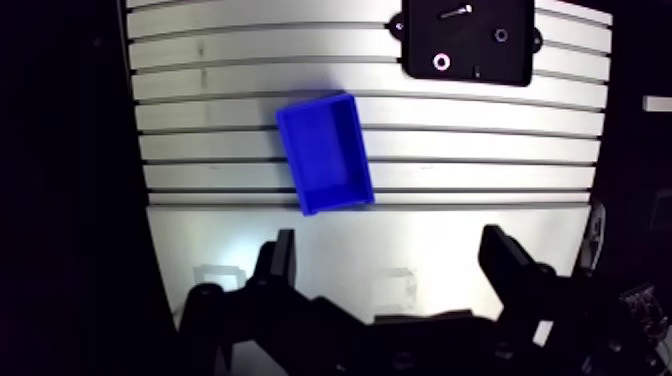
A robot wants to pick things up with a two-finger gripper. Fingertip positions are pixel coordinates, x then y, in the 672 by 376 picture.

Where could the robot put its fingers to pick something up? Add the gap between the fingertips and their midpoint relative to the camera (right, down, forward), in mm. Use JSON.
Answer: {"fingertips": [[347, 156], [376, 150]], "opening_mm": 42, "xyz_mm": [57, -54, 535]}

